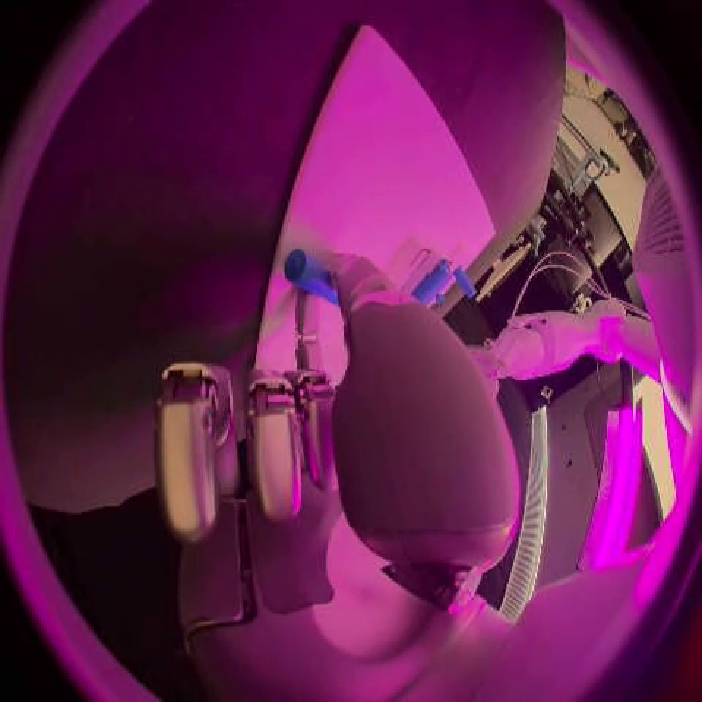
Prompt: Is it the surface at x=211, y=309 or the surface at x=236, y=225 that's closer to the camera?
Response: surface at x=236, y=225

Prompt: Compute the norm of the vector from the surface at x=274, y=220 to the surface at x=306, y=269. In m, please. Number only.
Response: 0.028

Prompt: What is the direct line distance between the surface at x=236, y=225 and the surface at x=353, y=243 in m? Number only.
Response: 0.072

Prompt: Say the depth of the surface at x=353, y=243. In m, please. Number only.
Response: 0.120

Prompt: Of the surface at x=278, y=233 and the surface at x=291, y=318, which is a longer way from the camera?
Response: surface at x=291, y=318

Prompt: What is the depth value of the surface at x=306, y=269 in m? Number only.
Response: 0.102

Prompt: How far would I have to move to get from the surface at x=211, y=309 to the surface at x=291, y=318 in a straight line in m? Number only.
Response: 0.060

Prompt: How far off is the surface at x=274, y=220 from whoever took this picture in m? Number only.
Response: 0.081

